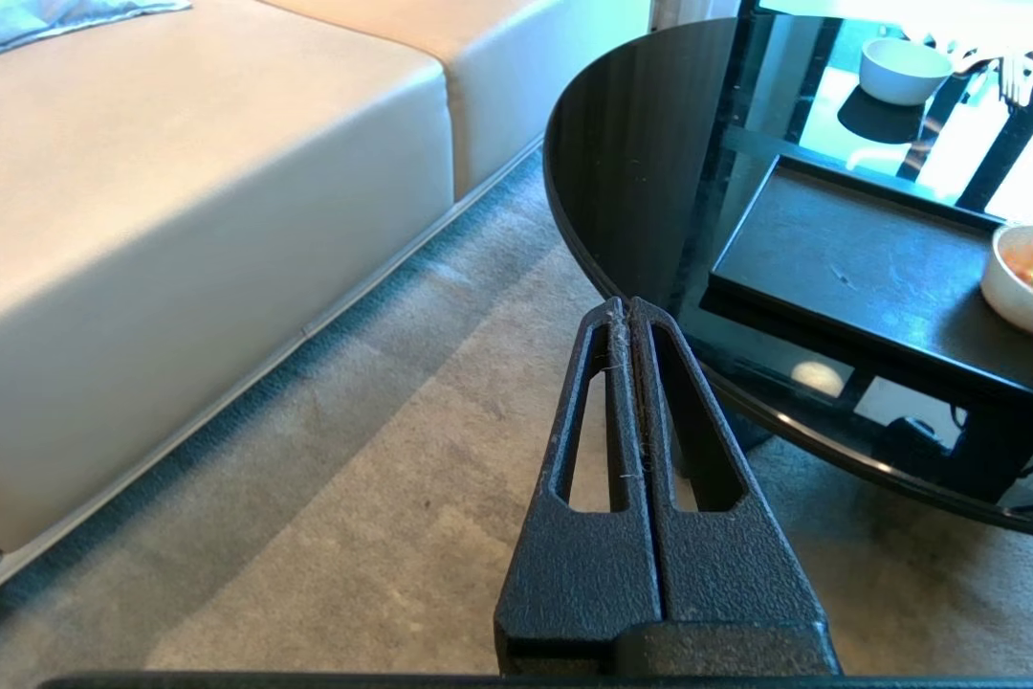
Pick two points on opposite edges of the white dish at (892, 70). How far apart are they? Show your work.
Real size ≈ 10.6 cm
Edges: (861, 65), (944, 79)
Apparent size = √((944 − 861)² + (79 − 65)²) = 84 px
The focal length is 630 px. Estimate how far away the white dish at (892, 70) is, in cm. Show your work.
Distance = focal length × real size / apparent size = 630 × 10.6 / 84 = 79.5 cm
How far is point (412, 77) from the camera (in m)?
0.913
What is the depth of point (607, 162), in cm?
70.1
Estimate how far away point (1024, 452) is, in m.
0.458
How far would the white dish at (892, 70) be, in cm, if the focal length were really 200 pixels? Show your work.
Distance = focal length × real size / apparent size = 200 × 10.6 / 84 = 25.2 cm
